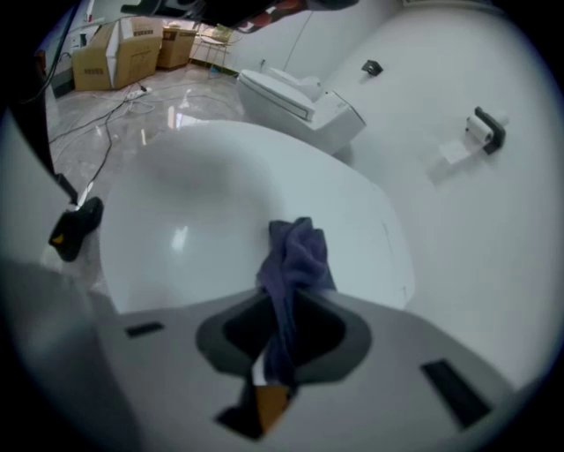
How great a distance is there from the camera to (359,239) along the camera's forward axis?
220 millimetres

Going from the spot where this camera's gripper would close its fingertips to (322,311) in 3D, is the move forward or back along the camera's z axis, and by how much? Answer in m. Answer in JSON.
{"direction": "back", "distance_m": 0.037}

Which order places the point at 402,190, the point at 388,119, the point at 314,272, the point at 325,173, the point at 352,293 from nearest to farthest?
the point at 314,272 < the point at 352,293 < the point at 325,173 < the point at 402,190 < the point at 388,119

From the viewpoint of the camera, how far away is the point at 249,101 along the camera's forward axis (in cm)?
52.4

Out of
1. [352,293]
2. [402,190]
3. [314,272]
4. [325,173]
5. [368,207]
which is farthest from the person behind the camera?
[402,190]

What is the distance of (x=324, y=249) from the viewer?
12.4cm

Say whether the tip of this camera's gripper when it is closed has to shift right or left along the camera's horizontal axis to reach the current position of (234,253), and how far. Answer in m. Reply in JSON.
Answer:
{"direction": "left", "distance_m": 0.036}

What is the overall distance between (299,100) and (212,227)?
771 millimetres

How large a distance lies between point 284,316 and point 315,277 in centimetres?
4.1

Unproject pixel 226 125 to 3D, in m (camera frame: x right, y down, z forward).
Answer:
(-0.086, -0.144, 0.163)

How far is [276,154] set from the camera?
19.2cm

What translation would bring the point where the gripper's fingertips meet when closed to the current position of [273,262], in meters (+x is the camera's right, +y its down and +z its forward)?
(-0.003, -0.019, 0.006)

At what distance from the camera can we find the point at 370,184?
14.97 inches

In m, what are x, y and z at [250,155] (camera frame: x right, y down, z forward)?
(-0.045, -0.090, 0.164)

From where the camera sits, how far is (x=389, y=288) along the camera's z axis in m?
0.22

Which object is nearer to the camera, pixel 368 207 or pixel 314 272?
pixel 314 272

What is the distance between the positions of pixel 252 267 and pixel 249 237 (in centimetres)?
2.8

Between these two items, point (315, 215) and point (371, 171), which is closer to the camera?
point (315, 215)

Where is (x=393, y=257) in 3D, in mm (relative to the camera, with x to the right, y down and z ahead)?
(277, 87, 277)

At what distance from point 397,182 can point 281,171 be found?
67.3cm

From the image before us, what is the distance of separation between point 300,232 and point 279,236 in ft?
0.07

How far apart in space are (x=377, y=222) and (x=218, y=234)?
1.134 feet

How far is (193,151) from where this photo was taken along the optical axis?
12.2 centimetres

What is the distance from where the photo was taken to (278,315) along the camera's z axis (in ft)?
0.31

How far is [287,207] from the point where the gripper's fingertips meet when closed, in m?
0.09

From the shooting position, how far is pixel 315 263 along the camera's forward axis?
0.11m

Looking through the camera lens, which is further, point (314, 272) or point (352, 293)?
point (352, 293)
